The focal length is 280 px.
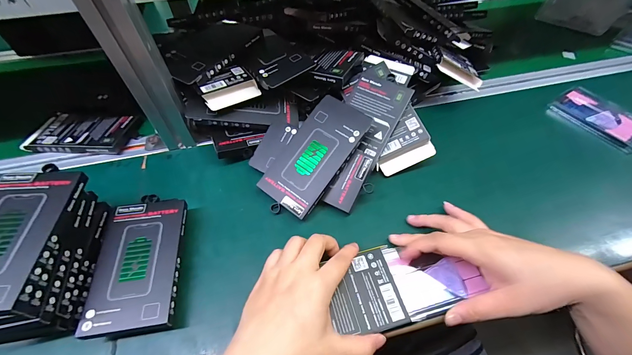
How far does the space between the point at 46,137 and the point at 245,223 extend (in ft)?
1.111

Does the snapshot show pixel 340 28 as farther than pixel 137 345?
Yes

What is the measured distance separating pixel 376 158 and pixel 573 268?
0.213 metres

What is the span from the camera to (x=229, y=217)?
0.341 m

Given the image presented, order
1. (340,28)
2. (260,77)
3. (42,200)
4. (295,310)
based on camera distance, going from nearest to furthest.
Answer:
(295,310), (42,200), (260,77), (340,28)

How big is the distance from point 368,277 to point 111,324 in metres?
0.244

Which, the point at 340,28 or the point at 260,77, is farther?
the point at 340,28

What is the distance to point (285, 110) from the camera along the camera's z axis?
409 mm

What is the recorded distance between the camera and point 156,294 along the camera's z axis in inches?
10.41

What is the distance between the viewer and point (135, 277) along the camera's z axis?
27.2cm

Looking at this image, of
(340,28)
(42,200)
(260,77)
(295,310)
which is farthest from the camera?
(340,28)

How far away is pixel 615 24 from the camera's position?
1.927 ft

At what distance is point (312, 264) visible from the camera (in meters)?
0.261

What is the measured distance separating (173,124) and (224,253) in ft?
0.638

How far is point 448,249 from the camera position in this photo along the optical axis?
265mm

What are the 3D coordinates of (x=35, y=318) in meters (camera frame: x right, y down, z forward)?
(-0.231, 0.116, 0.227)

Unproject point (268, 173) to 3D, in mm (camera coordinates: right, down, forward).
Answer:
(-62, -5, 357)

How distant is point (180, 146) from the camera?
411 millimetres

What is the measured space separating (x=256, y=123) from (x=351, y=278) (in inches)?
9.55

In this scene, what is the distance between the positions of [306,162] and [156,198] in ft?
0.607

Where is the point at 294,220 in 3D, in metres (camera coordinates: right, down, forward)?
(-0.026, 0.052, 0.333)

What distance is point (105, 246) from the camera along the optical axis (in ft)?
0.952

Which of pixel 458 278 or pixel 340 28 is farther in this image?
pixel 340 28
